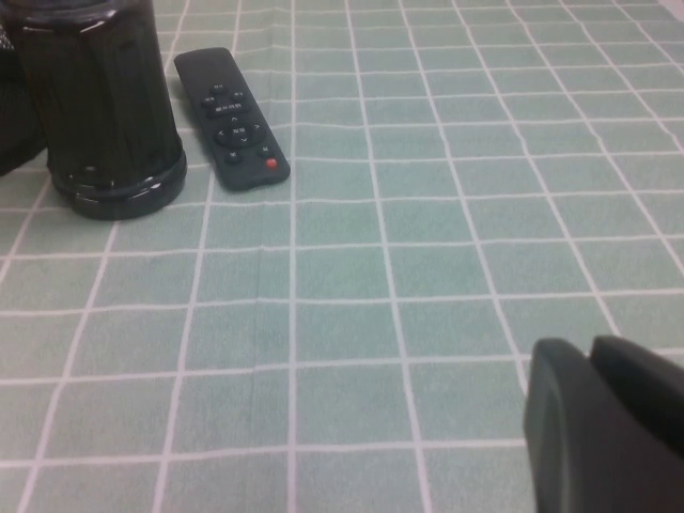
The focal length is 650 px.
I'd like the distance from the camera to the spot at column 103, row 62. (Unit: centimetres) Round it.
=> Approx. 32 centimetres
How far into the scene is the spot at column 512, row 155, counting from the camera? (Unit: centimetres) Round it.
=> Approx. 45 centimetres
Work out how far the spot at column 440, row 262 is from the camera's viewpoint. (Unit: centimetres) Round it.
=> Approx. 37 centimetres
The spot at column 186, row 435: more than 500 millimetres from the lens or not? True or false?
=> False
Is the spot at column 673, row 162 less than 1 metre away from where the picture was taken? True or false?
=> True
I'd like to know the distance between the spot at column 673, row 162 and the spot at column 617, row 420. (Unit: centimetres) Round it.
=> Approx. 42 centimetres
